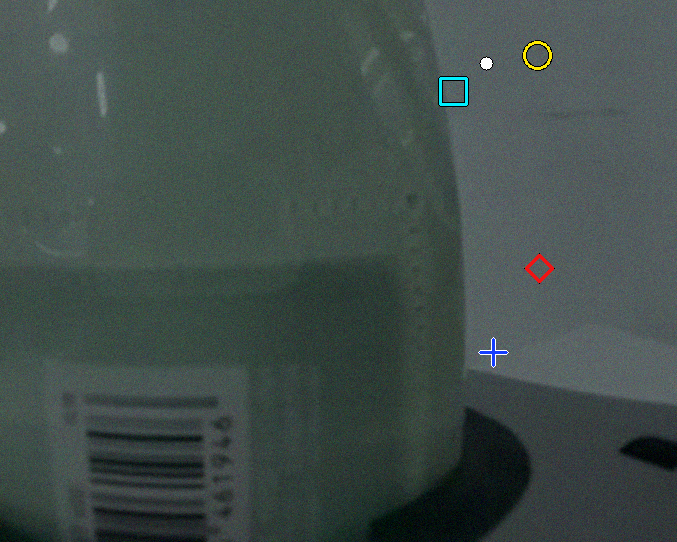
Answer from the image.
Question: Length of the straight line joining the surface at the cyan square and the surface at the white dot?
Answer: 10.1 cm

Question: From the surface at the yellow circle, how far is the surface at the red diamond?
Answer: 40.7 cm

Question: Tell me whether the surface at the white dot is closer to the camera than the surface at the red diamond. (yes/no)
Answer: Yes

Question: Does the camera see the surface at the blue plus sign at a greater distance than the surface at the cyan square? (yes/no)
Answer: Yes

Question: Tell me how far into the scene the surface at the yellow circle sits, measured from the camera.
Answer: 70.6 cm

